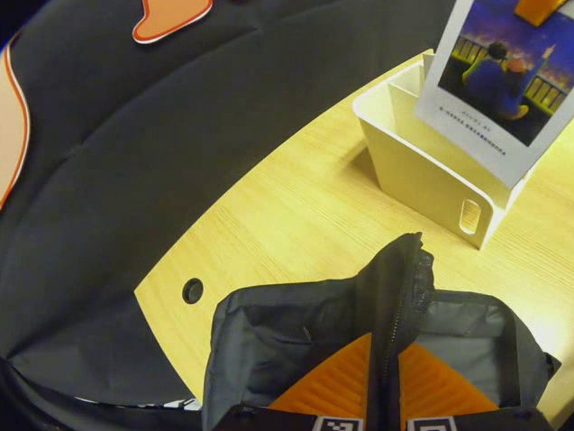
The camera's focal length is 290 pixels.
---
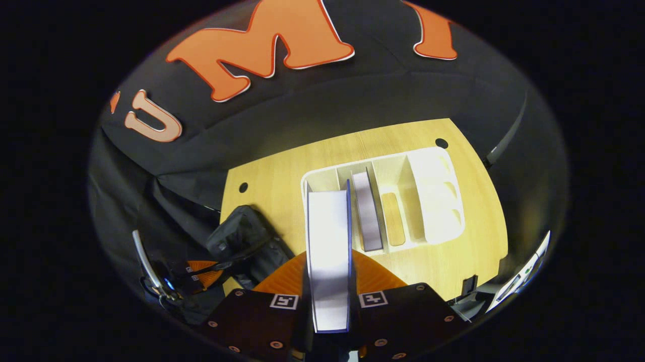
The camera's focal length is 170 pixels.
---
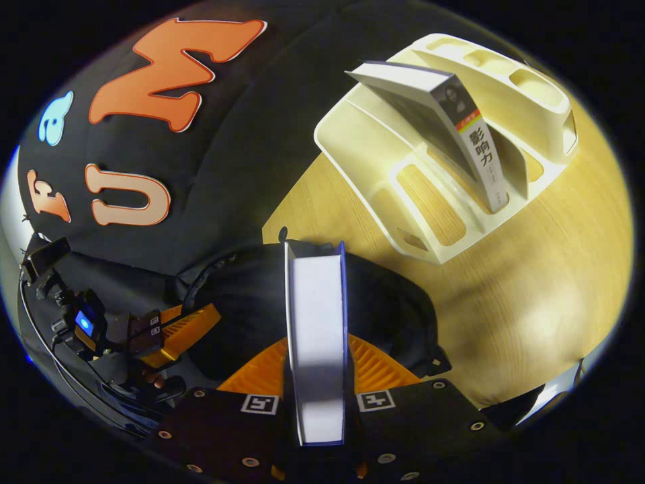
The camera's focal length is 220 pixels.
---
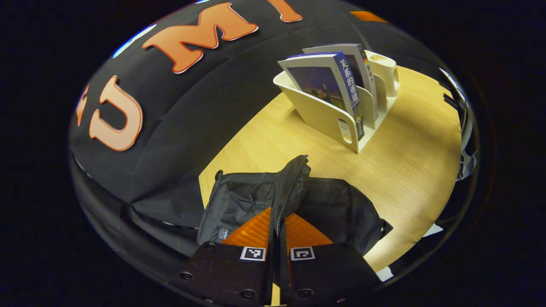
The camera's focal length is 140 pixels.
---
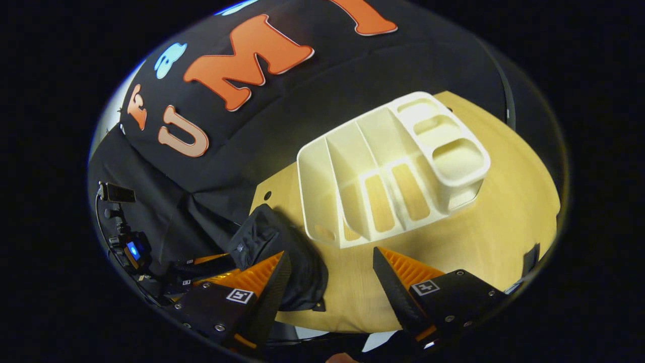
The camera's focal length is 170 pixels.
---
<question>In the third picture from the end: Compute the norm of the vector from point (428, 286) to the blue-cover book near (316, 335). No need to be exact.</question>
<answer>About 273 mm.</answer>
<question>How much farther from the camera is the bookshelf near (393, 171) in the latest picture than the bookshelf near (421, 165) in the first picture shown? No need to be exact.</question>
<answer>81 mm.</answer>
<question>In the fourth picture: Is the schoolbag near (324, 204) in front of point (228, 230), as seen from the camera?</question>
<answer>Yes.</answer>
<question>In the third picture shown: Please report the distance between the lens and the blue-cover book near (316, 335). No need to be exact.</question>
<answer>About 120 mm.</answer>
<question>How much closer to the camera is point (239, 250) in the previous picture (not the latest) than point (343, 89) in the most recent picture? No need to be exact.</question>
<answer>362 mm.</answer>
